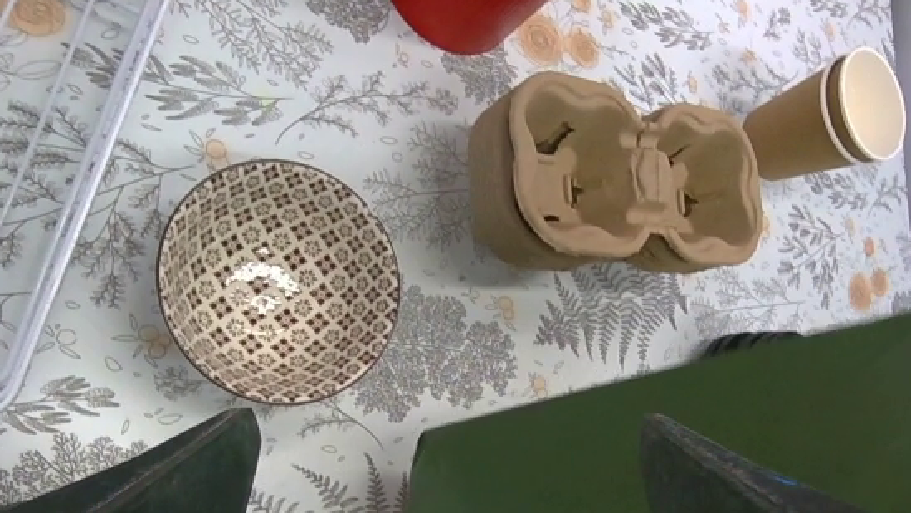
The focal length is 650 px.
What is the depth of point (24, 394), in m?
0.304
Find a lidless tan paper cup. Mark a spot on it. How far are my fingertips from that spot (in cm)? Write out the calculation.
Where the fingertips would meet: at (445, 428), depth ~ 14.9 cm
Lidless tan paper cup: at (842, 118), depth ~ 47.8 cm
Forward = object depth - fingertip depth = 47.8 - 14.9 = 32.9 cm
Right of the fingertips ~ 29.1 cm
Down from the fingertips ~ -18.9 cm
Distance = sqrt(forward**2 + right**2 + down**2) = sqrt(32.9**2 + 29.1**2 + (-18.9)**2) = 47.8 cm
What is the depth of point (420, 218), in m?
0.415
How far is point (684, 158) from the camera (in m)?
0.463
